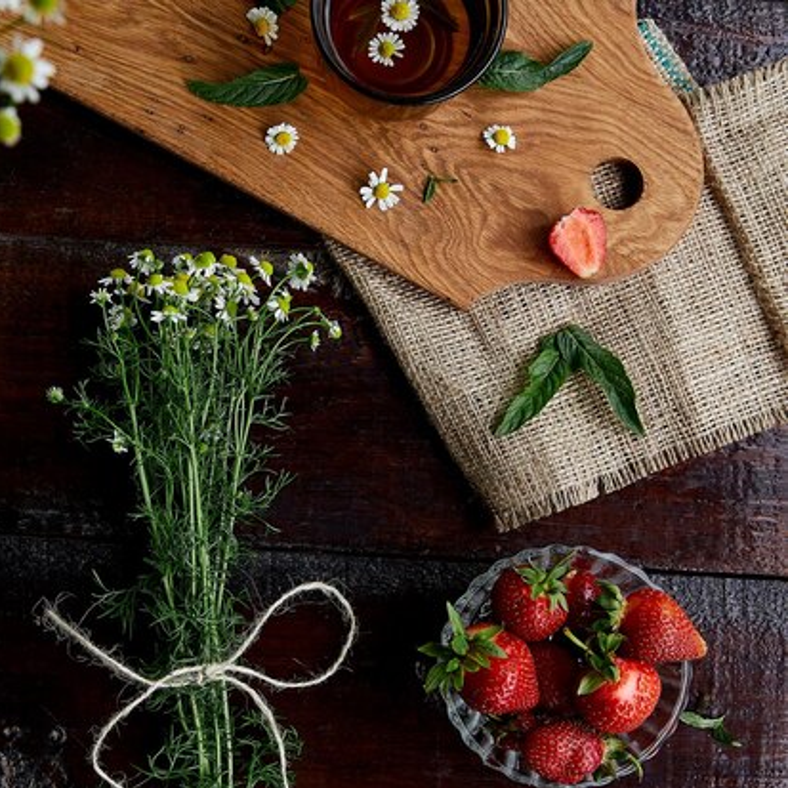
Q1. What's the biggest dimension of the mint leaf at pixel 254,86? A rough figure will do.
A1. About 5 cm

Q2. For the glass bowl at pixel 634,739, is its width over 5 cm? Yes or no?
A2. Yes

